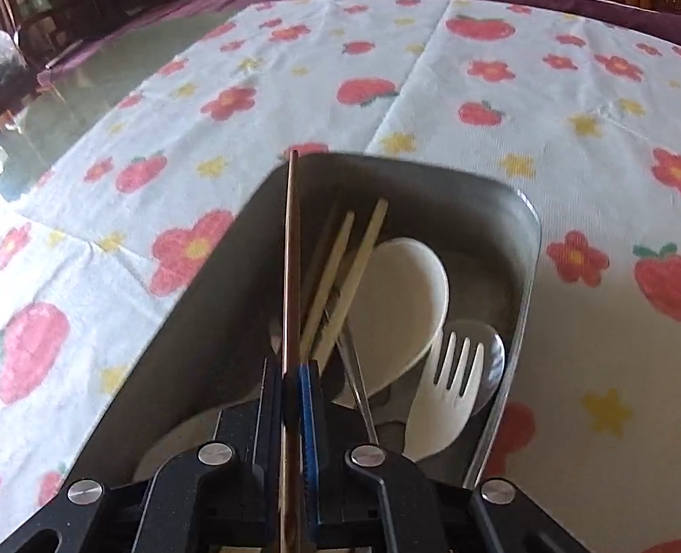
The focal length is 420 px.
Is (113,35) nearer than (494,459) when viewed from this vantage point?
No

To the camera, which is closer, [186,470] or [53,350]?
[186,470]

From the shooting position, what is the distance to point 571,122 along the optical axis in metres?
0.27

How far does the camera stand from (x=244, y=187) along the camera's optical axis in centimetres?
27.2

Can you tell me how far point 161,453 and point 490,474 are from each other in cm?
13.3

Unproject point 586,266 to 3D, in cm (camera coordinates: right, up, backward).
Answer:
(13.2, 0.5, -19.4)

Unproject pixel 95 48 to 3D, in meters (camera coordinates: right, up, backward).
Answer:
(-0.779, 0.756, -1.040)

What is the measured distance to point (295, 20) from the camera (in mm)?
479

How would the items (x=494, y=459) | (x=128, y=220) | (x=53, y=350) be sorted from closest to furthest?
(x=494, y=459)
(x=53, y=350)
(x=128, y=220)

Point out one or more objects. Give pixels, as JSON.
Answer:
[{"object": "thin dark brown chopstick", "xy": [291, 248]}]

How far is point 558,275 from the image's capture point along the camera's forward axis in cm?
19.4

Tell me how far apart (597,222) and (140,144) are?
37.2 cm

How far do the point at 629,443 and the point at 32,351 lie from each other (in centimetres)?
33.6

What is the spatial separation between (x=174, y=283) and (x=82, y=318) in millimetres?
69

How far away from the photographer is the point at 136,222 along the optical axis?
0.27 m

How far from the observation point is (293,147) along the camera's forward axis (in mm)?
292

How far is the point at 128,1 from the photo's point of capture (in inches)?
52.77

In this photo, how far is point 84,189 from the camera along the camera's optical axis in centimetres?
31.7
